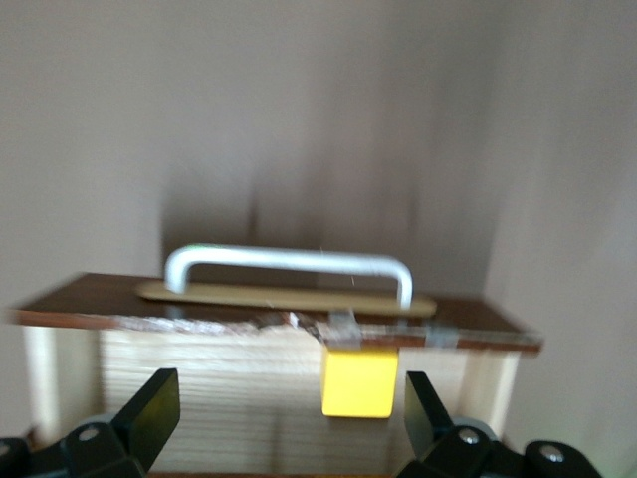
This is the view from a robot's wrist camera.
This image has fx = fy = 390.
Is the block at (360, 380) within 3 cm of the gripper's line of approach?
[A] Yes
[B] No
[B] No
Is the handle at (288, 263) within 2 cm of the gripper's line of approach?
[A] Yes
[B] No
[B] No
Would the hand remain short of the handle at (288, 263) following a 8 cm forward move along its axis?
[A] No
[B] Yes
[B] Yes
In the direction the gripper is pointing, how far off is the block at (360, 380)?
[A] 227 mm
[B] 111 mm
[B] 111 mm
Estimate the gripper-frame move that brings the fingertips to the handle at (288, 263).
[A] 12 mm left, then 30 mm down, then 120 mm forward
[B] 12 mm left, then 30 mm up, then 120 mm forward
[B] 12 mm left, then 30 mm up, then 120 mm forward
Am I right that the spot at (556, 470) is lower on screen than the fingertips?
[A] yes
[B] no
[A] yes
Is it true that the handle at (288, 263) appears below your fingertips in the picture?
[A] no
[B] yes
[A] no
